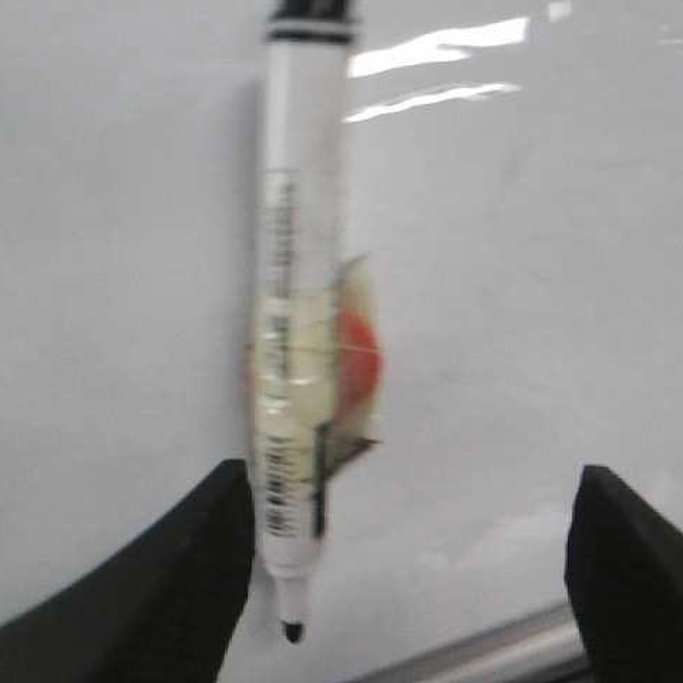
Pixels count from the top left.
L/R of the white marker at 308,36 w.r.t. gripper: left
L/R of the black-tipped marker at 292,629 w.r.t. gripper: left
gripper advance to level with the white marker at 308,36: 4.4 centimetres
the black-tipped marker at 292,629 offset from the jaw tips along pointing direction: 3.9 centimetres
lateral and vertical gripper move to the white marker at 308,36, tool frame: left: 1.9 centimetres, then up: 7.4 centimetres
